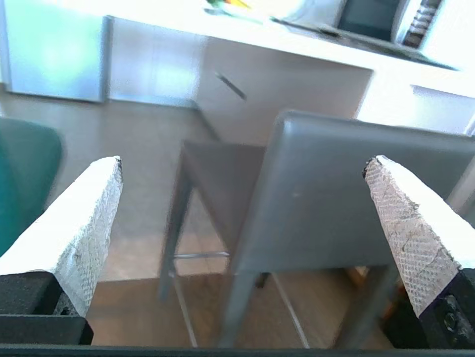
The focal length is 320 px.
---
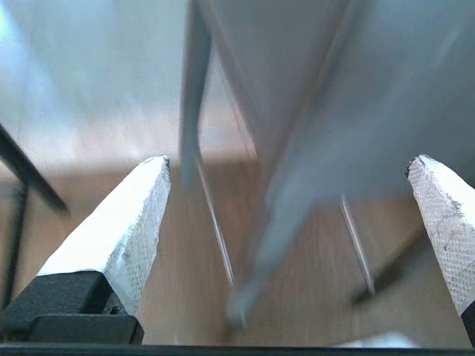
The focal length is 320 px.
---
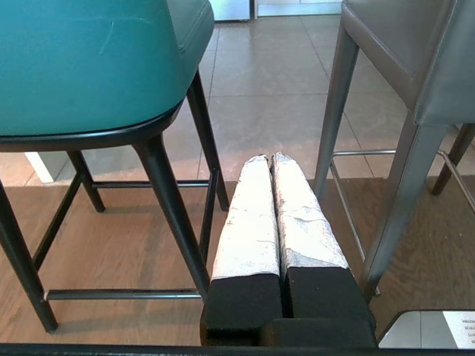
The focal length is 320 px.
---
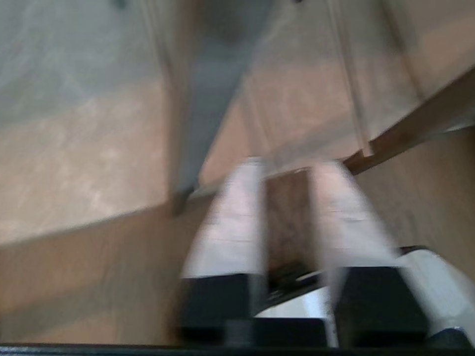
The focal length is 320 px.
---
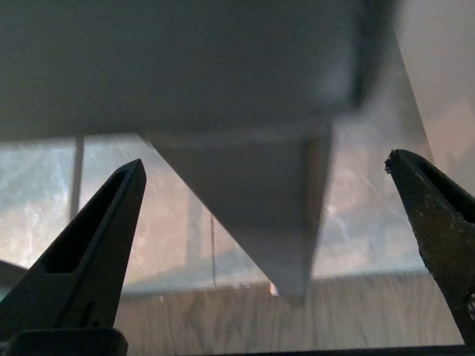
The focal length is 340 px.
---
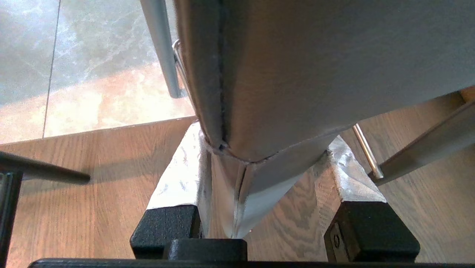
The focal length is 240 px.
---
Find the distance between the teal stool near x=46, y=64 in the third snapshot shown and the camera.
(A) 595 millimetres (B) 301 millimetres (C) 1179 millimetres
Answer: (B) 301 millimetres
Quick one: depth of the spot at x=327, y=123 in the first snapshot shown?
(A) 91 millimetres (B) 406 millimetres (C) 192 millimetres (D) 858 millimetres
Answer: (B) 406 millimetres
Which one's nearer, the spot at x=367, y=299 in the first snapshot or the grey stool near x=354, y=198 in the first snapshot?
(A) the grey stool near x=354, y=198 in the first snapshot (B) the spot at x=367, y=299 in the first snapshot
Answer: (A) the grey stool near x=354, y=198 in the first snapshot
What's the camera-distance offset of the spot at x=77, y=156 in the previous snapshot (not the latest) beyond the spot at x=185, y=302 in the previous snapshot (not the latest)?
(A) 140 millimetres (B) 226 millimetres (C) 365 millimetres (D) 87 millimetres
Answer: (A) 140 millimetres
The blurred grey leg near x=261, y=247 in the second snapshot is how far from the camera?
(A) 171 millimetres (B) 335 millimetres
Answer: (B) 335 millimetres
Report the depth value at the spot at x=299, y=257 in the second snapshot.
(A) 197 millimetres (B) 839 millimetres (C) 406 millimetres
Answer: (B) 839 millimetres
